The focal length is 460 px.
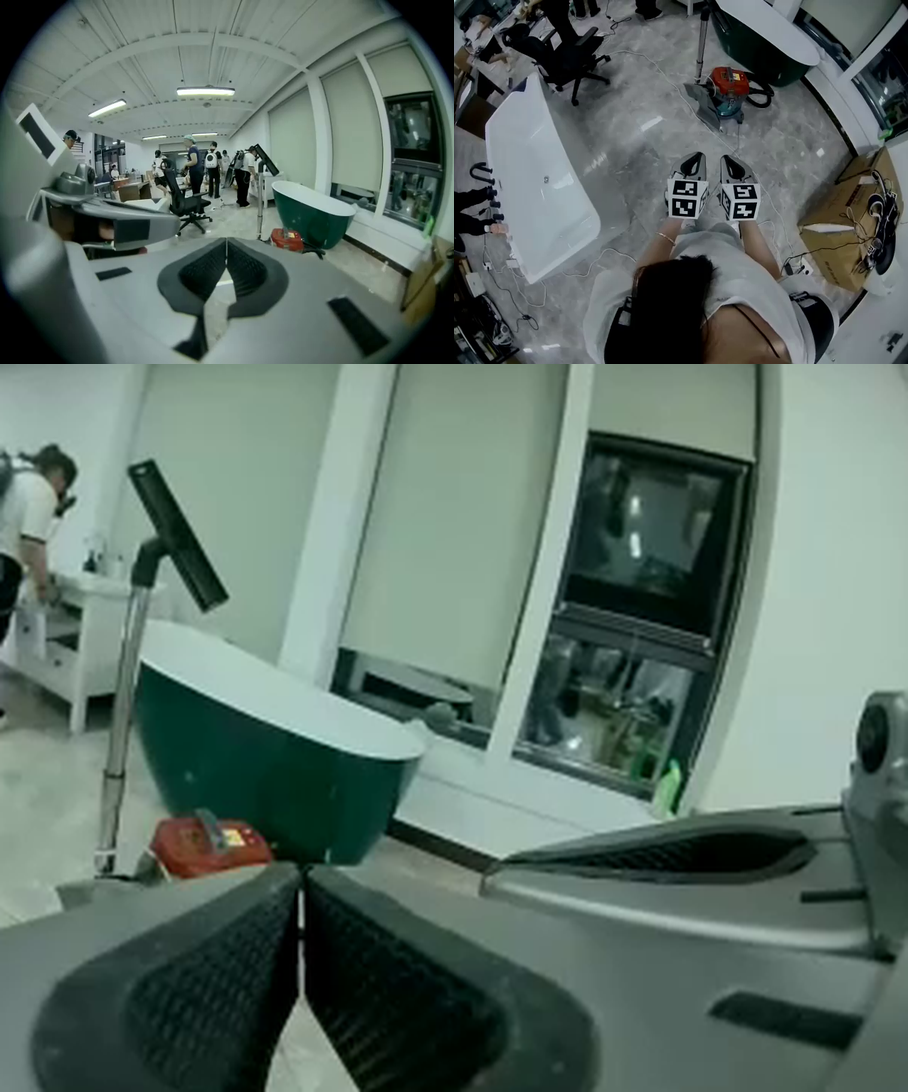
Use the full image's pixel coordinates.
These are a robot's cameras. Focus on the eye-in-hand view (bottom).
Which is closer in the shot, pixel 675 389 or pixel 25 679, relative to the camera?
pixel 675 389

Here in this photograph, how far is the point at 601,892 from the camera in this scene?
0.397 feet

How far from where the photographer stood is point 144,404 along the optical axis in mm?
2022

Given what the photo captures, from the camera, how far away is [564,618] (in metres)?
2.03

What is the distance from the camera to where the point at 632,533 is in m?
1.92

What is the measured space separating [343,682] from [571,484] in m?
1.50

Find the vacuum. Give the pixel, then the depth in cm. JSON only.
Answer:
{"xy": [209, 844], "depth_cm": 85.2}

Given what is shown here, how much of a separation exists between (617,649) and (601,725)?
1.091ft

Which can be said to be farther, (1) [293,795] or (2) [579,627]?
(2) [579,627]

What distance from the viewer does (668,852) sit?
5.95 inches

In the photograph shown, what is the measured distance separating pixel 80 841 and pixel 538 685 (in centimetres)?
190.6

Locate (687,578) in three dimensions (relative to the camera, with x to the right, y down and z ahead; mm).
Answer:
(1016, -586, 1928)

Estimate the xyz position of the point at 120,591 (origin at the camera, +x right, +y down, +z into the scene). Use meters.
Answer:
(-1.598, -0.641, 1.772)

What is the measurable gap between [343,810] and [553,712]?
1.05m

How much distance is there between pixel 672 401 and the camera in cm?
173.2

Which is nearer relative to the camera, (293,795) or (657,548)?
(293,795)

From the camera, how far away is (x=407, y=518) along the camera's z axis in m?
1.97

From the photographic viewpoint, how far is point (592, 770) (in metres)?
2.15
